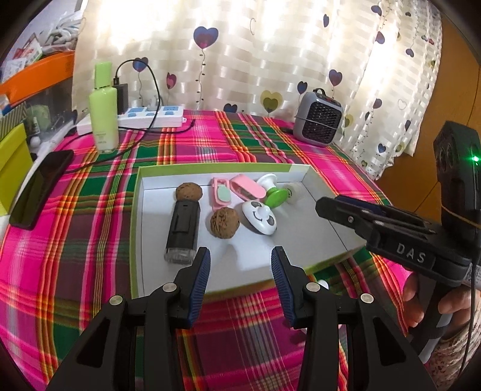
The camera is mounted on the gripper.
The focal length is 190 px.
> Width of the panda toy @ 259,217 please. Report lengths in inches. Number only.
1.0
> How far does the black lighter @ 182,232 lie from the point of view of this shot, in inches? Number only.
6.1
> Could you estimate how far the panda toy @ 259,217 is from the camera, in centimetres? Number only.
19.0
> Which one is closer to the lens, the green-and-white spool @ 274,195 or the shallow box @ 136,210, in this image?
shallow box
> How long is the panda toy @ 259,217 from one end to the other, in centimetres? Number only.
4.4
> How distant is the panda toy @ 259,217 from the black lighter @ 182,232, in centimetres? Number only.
7.9
